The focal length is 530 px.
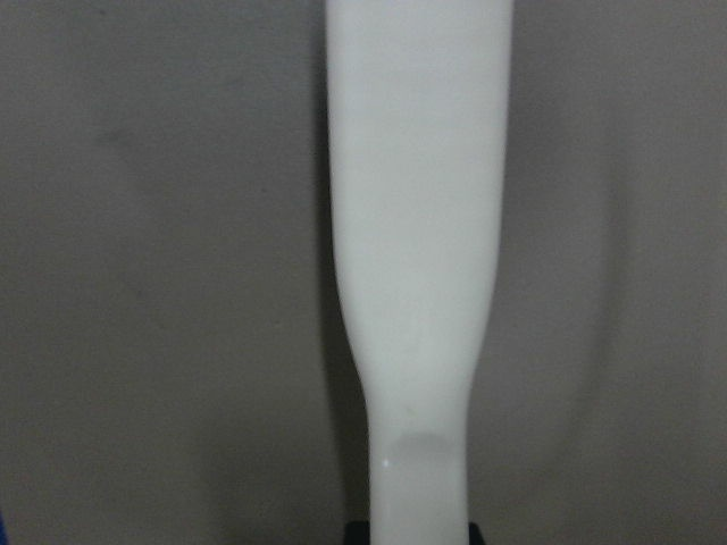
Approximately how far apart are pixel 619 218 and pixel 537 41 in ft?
0.250

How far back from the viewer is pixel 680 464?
9.41 inches

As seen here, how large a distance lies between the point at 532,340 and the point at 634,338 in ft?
0.147

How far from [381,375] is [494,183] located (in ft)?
0.173

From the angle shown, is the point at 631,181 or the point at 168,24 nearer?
the point at 168,24

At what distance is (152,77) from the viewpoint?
7.23 inches

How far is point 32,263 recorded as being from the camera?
0.641ft

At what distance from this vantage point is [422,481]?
126 mm

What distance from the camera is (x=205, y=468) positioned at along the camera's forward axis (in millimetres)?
220

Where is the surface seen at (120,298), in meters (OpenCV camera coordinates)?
(-0.093, 0.010, 0.201)

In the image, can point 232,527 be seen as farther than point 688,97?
Yes

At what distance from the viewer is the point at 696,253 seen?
0.216m

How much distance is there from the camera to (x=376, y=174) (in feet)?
0.387

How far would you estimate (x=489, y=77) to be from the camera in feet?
0.381

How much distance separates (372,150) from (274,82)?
0.287 feet

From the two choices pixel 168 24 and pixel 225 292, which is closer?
pixel 168 24

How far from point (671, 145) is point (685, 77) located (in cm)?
2.5

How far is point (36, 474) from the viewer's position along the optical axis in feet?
0.704

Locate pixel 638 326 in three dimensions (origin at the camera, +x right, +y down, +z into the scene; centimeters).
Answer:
(11.6, 2.4, 22.2)

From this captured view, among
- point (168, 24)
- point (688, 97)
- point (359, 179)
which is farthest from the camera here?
point (688, 97)

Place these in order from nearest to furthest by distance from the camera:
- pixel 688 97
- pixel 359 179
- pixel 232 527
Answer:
pixel 359 179, pixel 688 97, pixel 232 527

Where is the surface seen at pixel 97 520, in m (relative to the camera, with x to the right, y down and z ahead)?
(-0.113, 0.106, 0.222)

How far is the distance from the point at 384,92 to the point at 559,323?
0.143m
